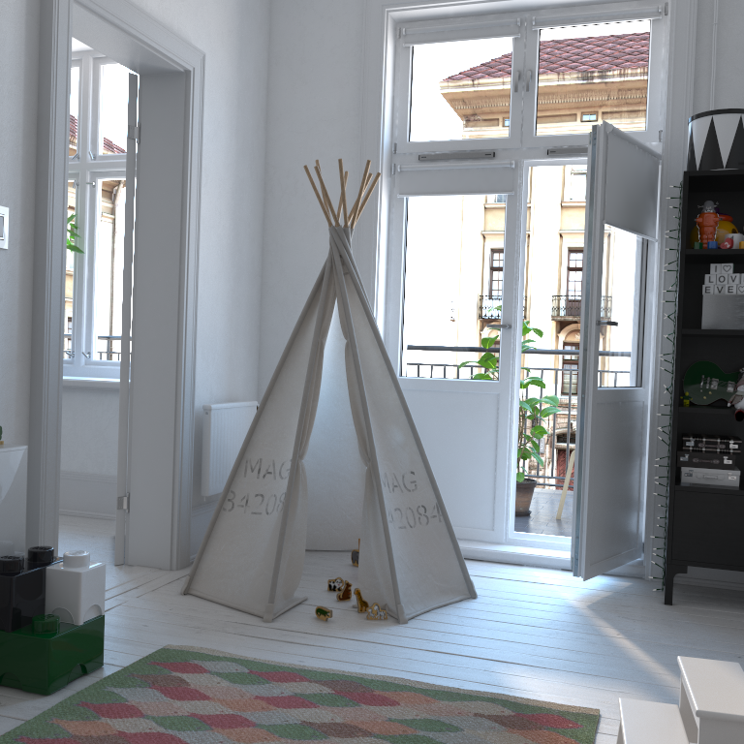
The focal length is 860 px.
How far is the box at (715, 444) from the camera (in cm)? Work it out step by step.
Opposite edges: (681, 442), (740, 446)
Physical size ≈ 23.7 cm
Apparent size = √((740 - 681)² + (446 - 442)²) = 59 px
Distance = focal length · physical size / apparent size = 860 · 23.7 / 59 = 345.5 cm
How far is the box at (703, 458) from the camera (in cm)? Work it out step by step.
Opposite edges: (678, 458), (736, 461)
Physical size ≈ 23.4 cm
Apparent size = √((736 - 678)² + (461 - 458)²) = 58 px
Distance = focal length · physical size / apparent size = 860 · 23.4 / 58 = 347.0 cm
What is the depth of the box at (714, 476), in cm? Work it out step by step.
Opposite edges: (680, 475), (739, 479)
Physical size ≈ 23.7 cm
Apparent size = √((739 - 680)² + (479 - 475)²) = 59 px
Distance = focal length · physical size / apparent size = 860 · 23.7 / 59 = 345.5 cm
